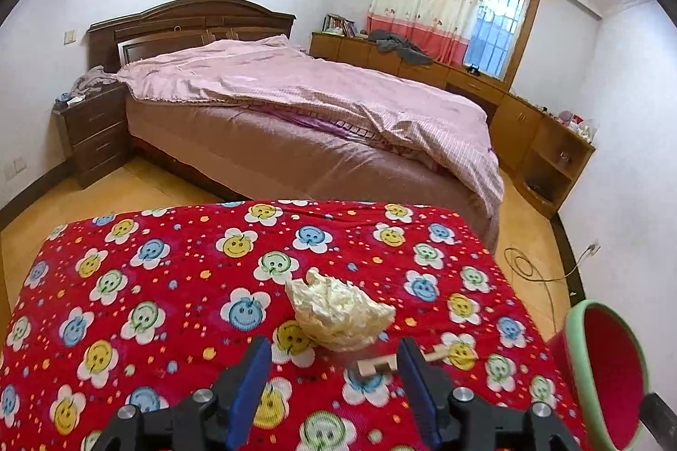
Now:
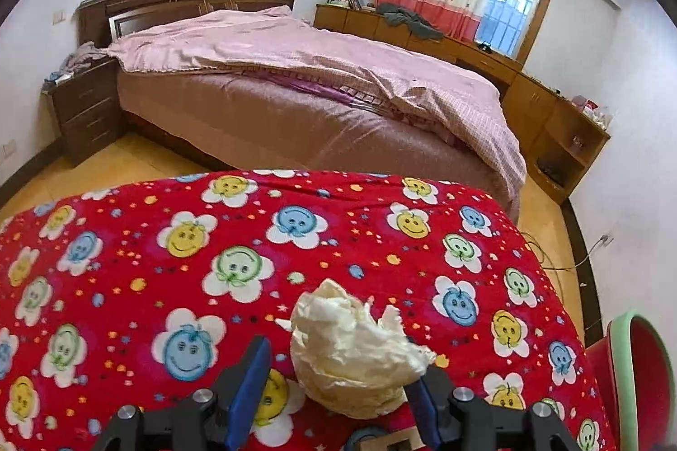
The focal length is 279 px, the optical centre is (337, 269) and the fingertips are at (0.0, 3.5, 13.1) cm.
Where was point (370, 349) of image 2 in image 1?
[363, 310]
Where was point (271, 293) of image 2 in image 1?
[298, 280]
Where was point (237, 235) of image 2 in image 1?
[273, 244]
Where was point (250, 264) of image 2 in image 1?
[283, 262]
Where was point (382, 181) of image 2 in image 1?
[370, 207]
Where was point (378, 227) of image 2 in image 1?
[366, 239]
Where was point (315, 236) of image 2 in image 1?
[324, 245]
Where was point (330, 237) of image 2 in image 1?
[334, 246]
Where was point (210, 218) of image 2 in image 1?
[252, 232]
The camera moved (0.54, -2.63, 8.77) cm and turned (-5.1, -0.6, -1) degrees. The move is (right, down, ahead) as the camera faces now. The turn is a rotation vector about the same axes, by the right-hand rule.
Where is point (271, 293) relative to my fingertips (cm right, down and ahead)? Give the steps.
Match in image 1: (298, 280)
Lens distortion: small
Corrected for the turn = (298, 280) rotated by (5.1, 0.6, 1) degrees = (301, 254)
Parallax in y = 254 - 293 = -39 px
Pixels from centre = 254 - 269 = -15 px
Depth = (focal length * move down - pixels from centre * move ahead) / parallax = (279 * (-2.63) - (-15) * 8.77) / (-39) = (-733.77 - (-131.55)) / (-39) = -602.22 / (-39) = 15.4 cm
Right of the camera = (x - centre x) * depth / focal length = (271 - 337) * 15.4 / 279 = -3.6 cm
Down from the camera = (y - centre y) * depth / focal length = (293 - 269) * 15.4 / 279 = 1.3 cm
From the fingertips = (right, down, depth) - fingertips = (-3.6, 1.3, 15.4) - (0.0, 3.5, 13.1) = (-3.6, -2.2, 2.3) cm
Would closing now pinch that exact spot? no
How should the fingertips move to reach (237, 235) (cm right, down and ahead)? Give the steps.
Match in image 1: (273, 244)
Lens distortion: too large to triangulate
Estimated depth: about 16.6 cm
Right of the camera: about -6.3 cm
Down from the camera: about -2.1 cm
From the fingertips = (right, down, depth) - fingertips = (-6.3, -2.1, 16.6) - (0.0, 3.5, 13.1) = (-6.3, -5.6, 3.5) cm
Would closing now pinch that exact spot? no
